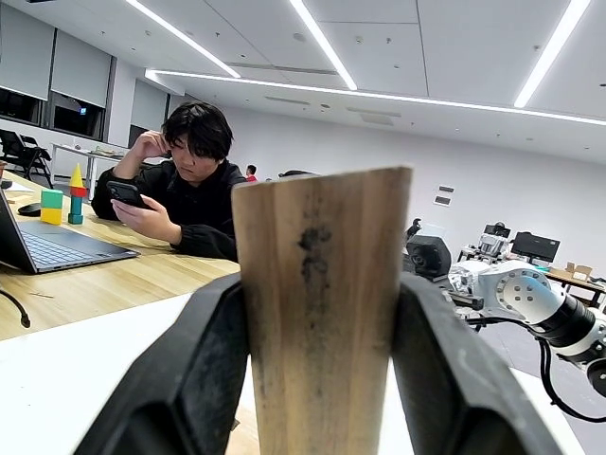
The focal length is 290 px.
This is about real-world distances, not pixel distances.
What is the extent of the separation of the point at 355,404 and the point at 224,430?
37mm

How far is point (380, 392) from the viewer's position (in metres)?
0.086

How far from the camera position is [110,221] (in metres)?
0.946

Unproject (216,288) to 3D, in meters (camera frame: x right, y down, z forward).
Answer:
(-0.026, 0.011, 0.077)

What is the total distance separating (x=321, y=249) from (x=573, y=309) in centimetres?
39.3

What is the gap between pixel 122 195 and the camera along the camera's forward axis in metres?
0.724

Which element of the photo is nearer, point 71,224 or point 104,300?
point 104,300

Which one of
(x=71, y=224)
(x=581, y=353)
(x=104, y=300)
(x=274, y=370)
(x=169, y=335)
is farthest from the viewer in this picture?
(x=71, y=224)

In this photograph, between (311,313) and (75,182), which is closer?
(311,313)

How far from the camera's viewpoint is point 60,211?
0.797 m

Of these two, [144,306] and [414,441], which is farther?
[144,306]

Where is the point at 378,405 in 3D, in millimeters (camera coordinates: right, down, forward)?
(20, 47, 87)

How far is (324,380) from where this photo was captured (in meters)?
0.083

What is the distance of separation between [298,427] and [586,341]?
395mm

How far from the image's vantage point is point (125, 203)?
2.403 feet

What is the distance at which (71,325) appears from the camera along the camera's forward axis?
0.394 m

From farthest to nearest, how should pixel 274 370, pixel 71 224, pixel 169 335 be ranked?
pixel 71 224 → pixel 274 370 → pixel 169 335

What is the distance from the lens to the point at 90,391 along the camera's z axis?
0.305 meters

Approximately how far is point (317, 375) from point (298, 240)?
0.041 metres

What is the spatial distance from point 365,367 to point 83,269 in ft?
2.215

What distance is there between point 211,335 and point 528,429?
0.060 m

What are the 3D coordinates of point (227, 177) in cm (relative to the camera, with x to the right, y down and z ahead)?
(-27.8, -23.6, 94.5)

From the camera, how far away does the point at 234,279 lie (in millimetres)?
83
